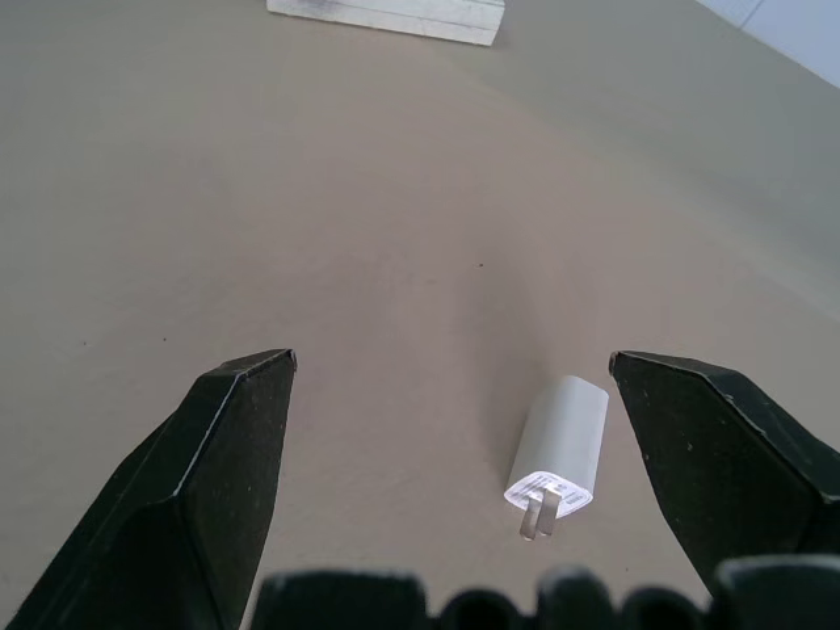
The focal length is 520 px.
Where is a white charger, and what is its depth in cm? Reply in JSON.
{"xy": [555, 465], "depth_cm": 19.8}
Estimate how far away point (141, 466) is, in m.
0.06
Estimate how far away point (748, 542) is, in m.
0.07
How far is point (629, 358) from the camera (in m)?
0.10
